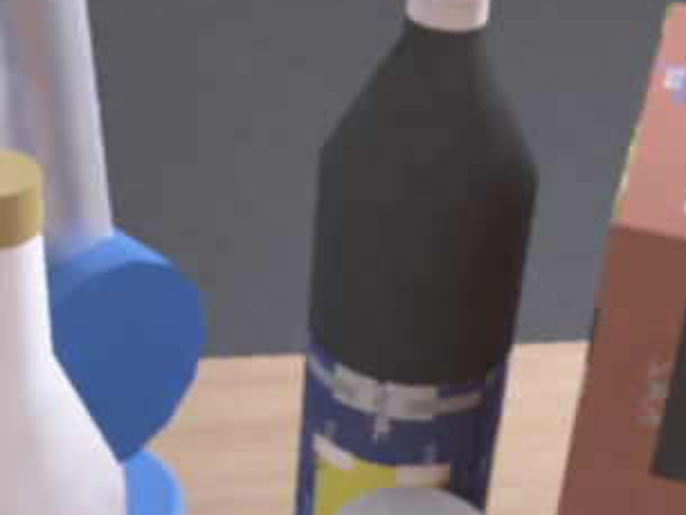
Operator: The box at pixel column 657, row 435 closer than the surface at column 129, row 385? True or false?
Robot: True
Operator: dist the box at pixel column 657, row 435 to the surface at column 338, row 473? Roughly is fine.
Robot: Roughly 20 cm
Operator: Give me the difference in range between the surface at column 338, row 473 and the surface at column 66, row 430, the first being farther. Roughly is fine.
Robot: Roughly 18 cm
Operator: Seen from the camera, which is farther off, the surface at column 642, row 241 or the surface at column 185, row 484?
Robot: The surface at column 185, row 484
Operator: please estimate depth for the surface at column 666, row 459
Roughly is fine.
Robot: Roughly 50 cm
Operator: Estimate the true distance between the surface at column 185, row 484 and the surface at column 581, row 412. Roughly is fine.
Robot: Roughly 36 cm
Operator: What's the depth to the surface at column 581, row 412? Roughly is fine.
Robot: Roughly 50 cm
